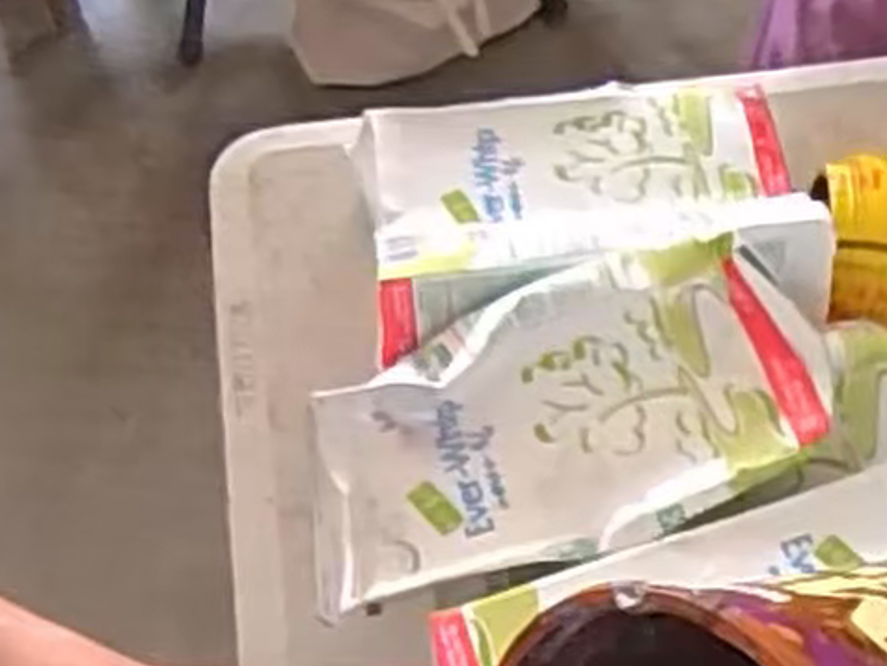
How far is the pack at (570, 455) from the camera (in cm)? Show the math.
Endpoints: (315, 481), (826, 352)
Actual size ≈ 21.4 cm
Apparent size = √((826 − 315)² + (481 − 352)²) = 527 px
Focal length ≈ 1380 px
Depth = focal length × actual size ÷ apparent size = 1380 × 21.4 ÷ 527 = 56.0 cm
